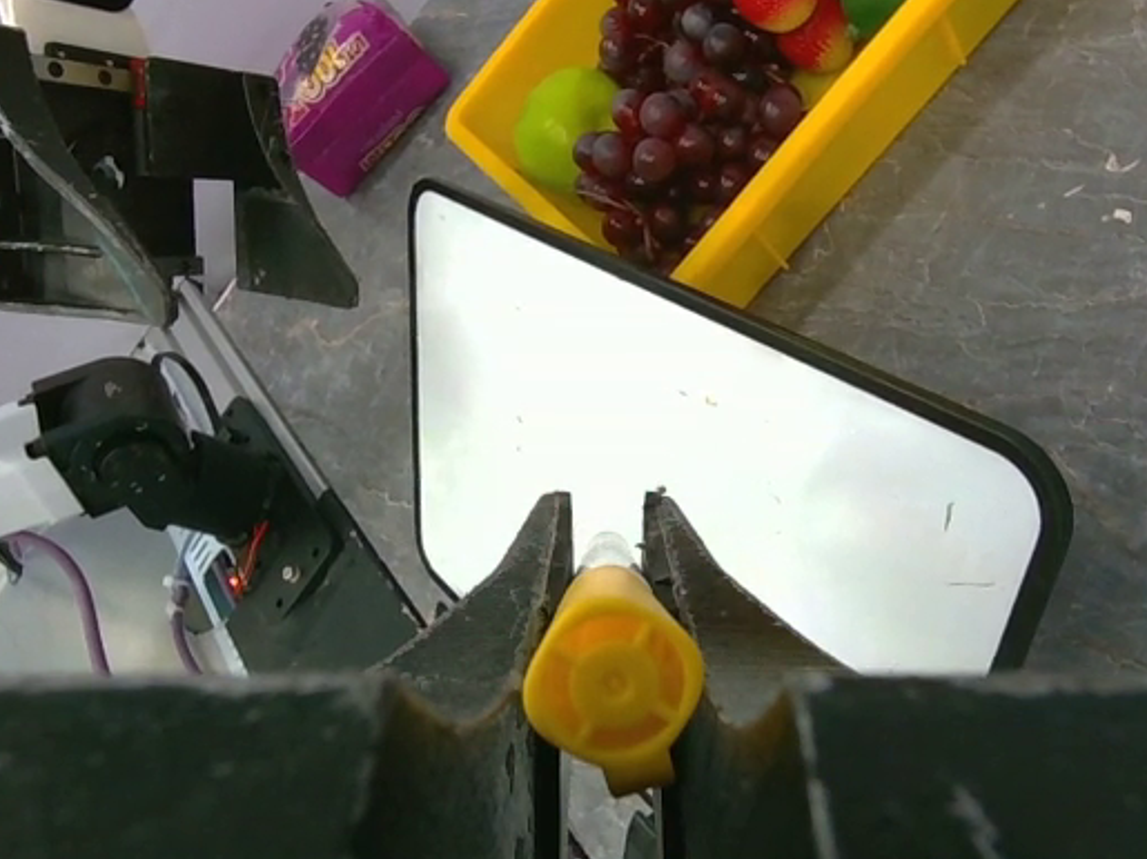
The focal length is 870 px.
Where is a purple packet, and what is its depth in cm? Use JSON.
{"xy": [355, 74], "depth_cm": 62.3}
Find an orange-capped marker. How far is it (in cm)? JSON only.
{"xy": [613, 686], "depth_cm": 7.5}
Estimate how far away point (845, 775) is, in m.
0.033
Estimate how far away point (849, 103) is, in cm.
36.9
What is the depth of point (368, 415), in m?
0.579
